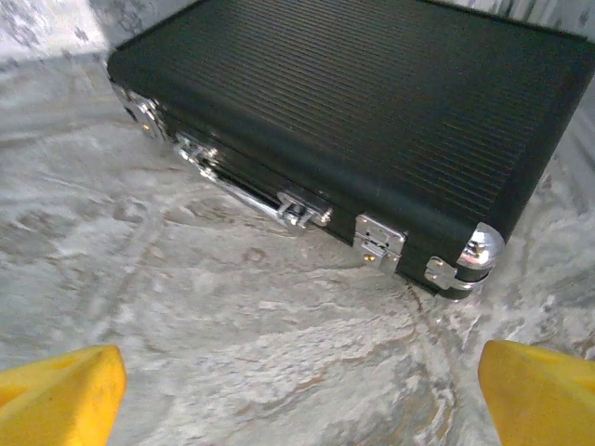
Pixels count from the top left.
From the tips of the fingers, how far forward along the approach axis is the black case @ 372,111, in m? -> 0.147 m forward.
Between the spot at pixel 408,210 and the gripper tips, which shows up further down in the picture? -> The gripper tips are further down in the picture.
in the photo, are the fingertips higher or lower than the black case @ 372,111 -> In the photo, the fingertips appear lower than the black case @ 372,111.
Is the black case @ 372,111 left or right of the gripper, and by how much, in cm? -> 4.2 cm right, more or less.
